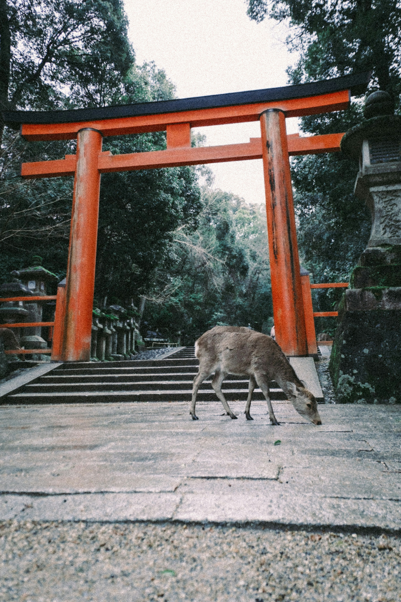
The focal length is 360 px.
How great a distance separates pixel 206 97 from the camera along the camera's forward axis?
688 cm

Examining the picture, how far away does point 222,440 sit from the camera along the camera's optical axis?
2.26m

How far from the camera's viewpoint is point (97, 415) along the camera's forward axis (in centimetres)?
341

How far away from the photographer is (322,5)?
9938 mm

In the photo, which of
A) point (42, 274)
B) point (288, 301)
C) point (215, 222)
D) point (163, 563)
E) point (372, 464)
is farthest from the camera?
point (215, 222)

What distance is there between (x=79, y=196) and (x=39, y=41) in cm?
943

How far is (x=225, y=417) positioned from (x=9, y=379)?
3754mm

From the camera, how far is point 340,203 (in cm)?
1009

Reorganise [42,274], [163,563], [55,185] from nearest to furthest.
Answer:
[163,563]
[42,274]
[55,185]

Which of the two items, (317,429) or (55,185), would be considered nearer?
(317,429)

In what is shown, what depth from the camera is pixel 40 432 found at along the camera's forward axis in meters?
2.64

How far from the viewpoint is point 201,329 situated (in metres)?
22.3

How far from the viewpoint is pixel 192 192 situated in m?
16.1

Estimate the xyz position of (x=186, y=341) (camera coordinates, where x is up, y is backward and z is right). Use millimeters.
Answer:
(-2325, -20891, -796)

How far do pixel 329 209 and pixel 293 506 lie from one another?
1238 cm

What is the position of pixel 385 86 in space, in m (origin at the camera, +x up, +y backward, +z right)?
(5.50, -9.31, 4.74)

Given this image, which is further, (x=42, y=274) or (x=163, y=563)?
(x=42, y=274)

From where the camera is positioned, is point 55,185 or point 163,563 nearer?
point 163,563

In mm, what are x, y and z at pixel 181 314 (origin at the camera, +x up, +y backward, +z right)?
(-778, -21125, -1127)

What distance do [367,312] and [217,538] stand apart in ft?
11.4

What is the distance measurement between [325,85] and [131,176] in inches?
264

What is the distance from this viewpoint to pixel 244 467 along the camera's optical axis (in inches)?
65.9

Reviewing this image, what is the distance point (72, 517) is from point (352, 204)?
10.3 m
